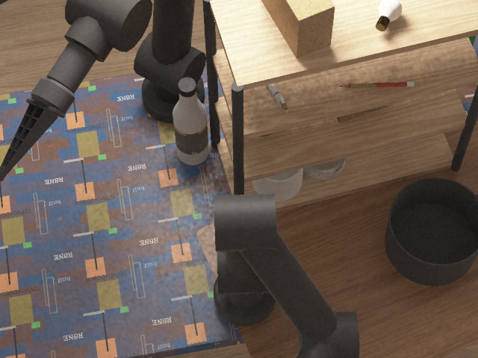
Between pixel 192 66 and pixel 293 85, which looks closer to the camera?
pixel 293 85

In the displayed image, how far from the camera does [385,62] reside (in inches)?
72.53

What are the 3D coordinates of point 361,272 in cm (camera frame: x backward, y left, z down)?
(-200.3, -21.6, 16.6)

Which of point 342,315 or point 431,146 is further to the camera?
point 431,146

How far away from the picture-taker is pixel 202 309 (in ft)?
6.47

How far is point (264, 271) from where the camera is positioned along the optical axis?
170.6 centimetres

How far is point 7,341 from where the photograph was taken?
194.8 cm

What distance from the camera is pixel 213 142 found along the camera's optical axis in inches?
82.78

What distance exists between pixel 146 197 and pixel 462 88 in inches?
25.40

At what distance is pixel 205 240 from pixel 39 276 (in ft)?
0.99

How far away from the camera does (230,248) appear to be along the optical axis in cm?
167.3

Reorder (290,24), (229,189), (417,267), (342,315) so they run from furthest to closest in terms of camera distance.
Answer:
(229,189) > (417,267) > (342,315) > (290,24)

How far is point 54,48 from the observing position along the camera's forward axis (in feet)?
10.14

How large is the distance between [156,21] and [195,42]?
3.754ft

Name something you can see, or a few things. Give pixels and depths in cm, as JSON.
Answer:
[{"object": "pot", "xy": [432, 231], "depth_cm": 203.5}, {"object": "bulb", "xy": [388, 13], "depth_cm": 167.3}]

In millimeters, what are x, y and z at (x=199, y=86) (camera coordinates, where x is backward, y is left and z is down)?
(-2146, 74, -175)

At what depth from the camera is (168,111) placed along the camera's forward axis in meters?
2.12

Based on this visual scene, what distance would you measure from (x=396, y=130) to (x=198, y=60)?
0.38 m
